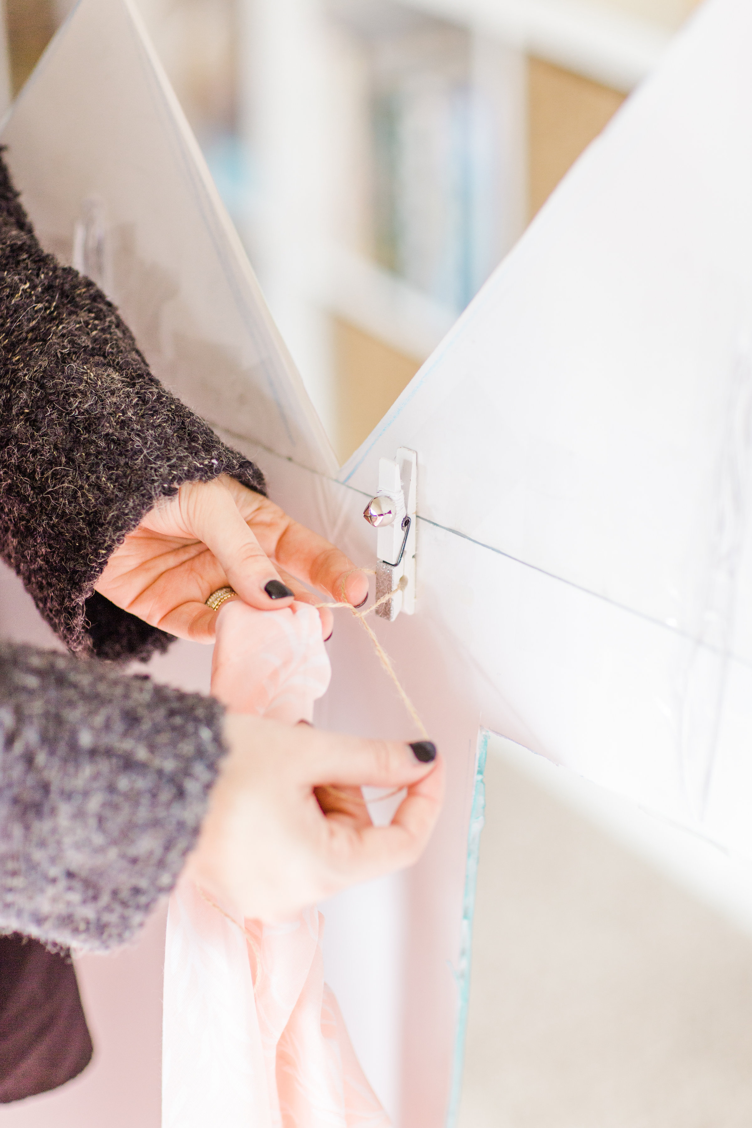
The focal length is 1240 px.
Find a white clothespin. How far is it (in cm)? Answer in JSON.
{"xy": [395, 532], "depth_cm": 51.5}
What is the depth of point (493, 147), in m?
0.429
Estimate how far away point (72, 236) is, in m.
0.664
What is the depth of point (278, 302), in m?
0.553
